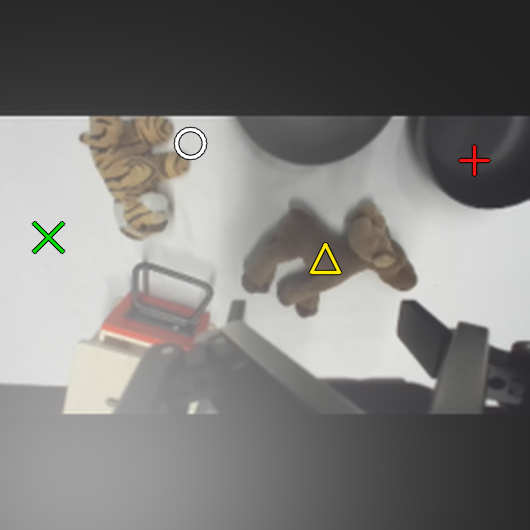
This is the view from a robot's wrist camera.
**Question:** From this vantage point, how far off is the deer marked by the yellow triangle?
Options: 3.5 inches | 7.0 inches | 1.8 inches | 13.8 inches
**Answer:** 13.8 inches

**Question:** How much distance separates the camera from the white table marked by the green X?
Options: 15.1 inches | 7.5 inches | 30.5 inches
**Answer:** 15.1 inches

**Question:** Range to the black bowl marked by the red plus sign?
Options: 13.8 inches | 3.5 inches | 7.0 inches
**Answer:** 13.8 inches

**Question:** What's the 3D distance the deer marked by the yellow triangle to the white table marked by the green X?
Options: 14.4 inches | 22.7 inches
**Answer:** 14.4 inches

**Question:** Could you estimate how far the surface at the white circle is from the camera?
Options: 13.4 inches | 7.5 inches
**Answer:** 13.4 inches

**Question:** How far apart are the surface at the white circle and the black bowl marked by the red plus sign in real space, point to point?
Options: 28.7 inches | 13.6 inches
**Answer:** 13.6 inches

